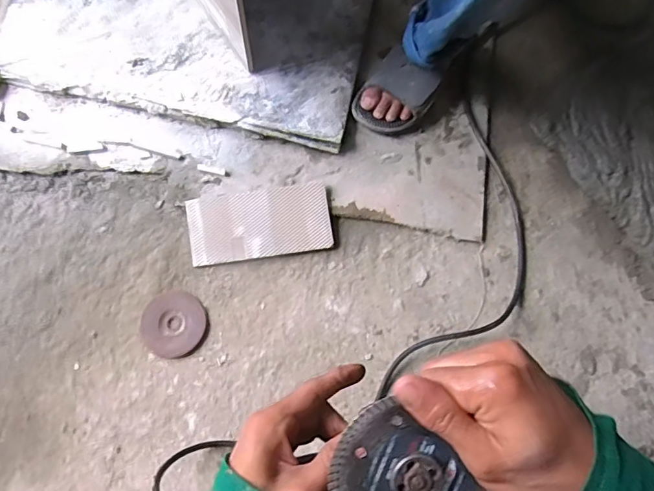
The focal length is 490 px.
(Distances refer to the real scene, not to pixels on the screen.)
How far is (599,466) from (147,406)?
620 mm

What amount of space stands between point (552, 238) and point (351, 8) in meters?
0.527

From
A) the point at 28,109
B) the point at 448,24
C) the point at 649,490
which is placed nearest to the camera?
the point at 649,490

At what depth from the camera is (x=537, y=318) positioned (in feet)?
2.523

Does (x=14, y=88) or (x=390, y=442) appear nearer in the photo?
(x=390, y=442)

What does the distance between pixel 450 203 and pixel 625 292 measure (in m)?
0.312

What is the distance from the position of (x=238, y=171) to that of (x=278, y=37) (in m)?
0.250

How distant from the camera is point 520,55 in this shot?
0.877 metres

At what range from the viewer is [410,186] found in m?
0.804

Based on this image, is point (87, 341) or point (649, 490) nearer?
point (649, 490)

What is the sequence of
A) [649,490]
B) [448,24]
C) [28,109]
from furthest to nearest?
[28,109] → [448,24] → [649,490]

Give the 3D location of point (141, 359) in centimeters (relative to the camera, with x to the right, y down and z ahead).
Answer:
(-27.9, 17.2, 72.9)

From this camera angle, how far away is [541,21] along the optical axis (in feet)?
2.866

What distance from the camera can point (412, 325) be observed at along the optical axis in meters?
0.752

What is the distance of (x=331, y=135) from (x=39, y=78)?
504 mm

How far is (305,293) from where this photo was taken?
75.9cm

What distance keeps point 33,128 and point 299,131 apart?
17.54 inches

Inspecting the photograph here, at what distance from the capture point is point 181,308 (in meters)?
0.746

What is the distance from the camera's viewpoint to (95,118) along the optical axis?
31.82 inches

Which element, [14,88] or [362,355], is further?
[14,88]

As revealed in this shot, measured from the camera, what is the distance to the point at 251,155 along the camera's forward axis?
2.634 feet

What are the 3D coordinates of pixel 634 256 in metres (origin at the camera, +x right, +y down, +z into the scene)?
(0.497, 0.018, 0.785)

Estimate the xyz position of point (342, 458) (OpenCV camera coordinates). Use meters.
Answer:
(0.009, 0.121, 0.275)
